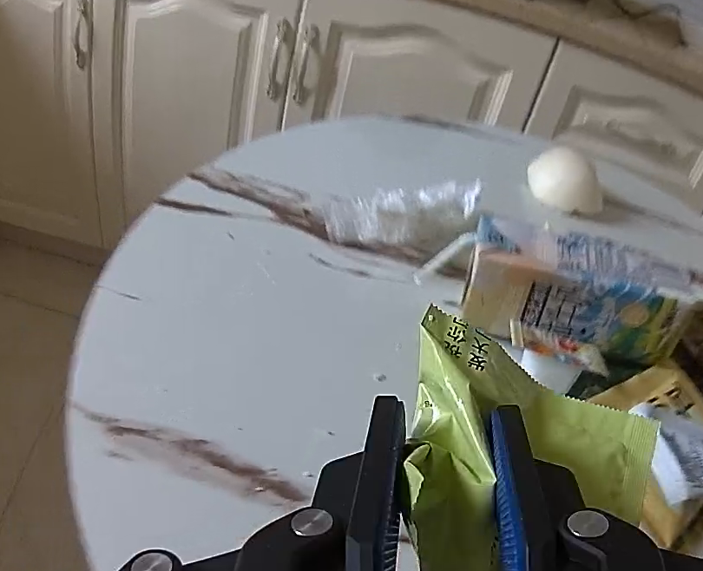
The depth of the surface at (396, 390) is 27.2 cm.
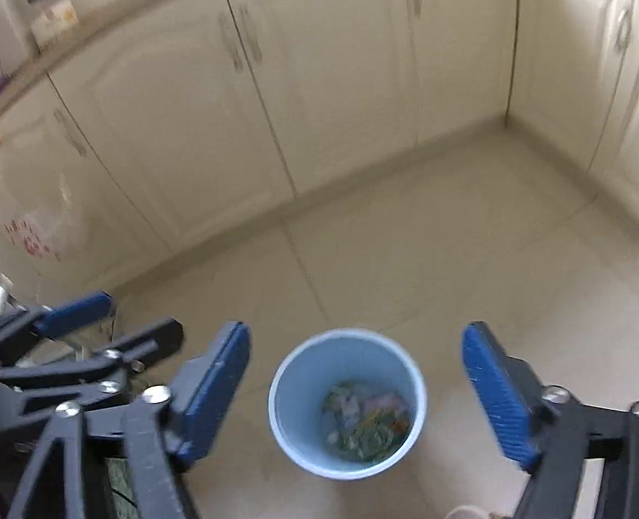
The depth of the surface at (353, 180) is 99.7 cm.
